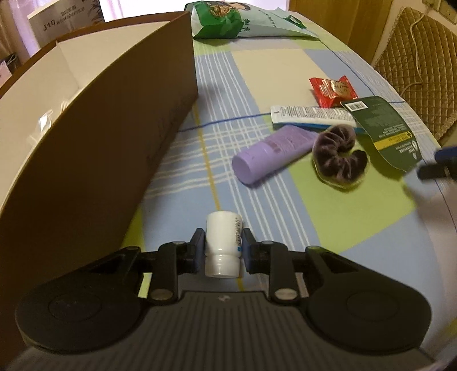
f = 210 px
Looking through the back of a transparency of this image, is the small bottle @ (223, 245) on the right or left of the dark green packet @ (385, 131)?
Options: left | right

right

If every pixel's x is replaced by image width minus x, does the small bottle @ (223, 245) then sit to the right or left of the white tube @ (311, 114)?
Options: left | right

right

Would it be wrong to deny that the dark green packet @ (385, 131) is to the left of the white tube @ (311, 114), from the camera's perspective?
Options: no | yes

no

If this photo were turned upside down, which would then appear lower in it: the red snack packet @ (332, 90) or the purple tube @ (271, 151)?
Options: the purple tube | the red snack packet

the red snack packet

